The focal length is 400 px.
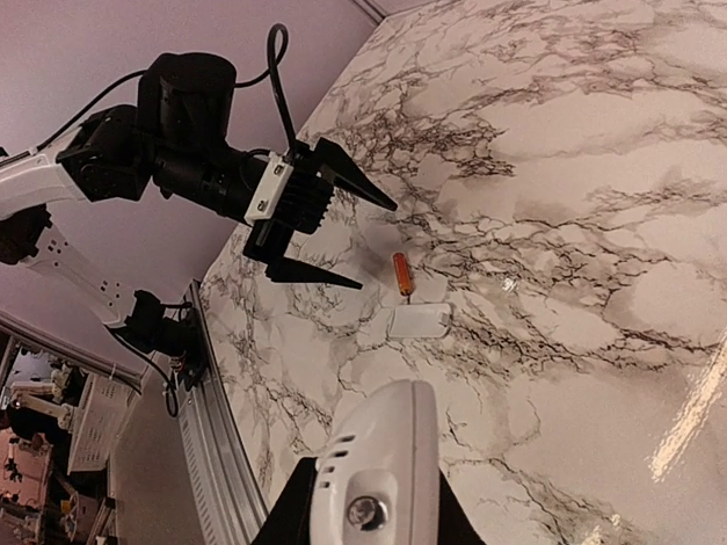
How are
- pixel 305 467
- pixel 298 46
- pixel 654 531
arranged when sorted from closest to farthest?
pixel 305 467 < pixel 654 531 < pixel 298 46

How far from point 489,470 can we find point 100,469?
109.8cm

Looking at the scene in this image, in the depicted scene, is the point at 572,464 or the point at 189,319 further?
the point at 189,319

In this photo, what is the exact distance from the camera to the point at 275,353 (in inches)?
17.69

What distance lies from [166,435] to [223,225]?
442 mm

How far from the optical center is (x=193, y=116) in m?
0.248

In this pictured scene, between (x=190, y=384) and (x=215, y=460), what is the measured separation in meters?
0.172

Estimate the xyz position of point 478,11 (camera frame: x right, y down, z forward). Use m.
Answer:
(0.167, -0.373, 0.473)

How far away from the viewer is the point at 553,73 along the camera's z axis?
31.8 cm

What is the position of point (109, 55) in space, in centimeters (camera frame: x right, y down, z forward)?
(-48.2, -41.4, 57.6)

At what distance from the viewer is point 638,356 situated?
0.182 meters

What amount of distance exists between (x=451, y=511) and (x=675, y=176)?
0.253 metres

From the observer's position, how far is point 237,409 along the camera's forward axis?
0.456 metres

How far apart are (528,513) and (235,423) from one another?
0.363 m

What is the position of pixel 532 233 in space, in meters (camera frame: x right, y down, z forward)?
(0.122, -0.028, 0.271)

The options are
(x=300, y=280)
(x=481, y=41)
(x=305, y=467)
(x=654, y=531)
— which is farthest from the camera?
(x=481, y=41)

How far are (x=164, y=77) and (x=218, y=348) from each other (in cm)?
43.4

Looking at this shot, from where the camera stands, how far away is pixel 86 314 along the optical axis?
0.736 meters

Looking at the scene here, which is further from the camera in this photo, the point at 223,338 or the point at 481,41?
the point at 223,338

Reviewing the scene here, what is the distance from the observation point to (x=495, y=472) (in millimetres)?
213

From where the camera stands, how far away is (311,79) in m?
0.791

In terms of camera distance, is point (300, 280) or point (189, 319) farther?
point (189, 319)

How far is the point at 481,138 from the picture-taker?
1.169ft
